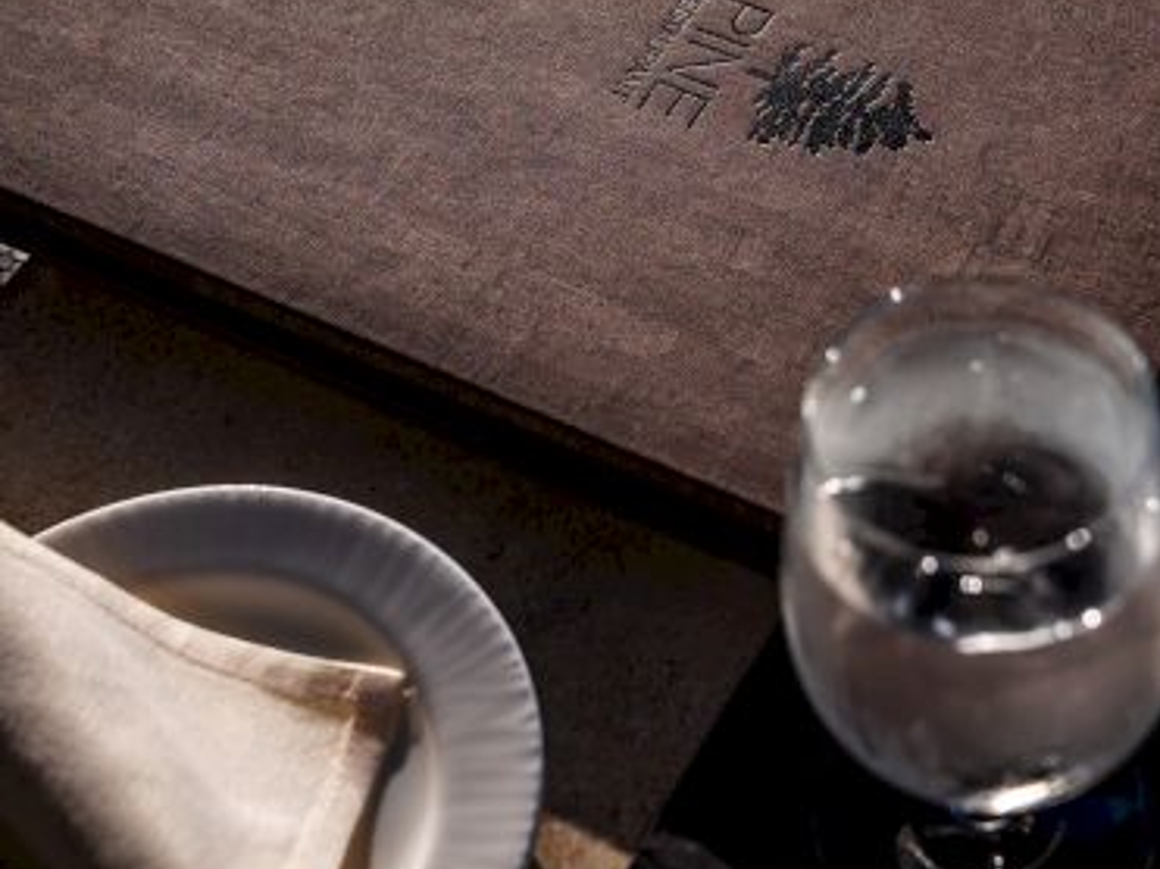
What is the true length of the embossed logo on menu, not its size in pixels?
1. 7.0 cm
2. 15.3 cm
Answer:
1
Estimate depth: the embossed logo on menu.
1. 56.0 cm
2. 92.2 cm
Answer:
2
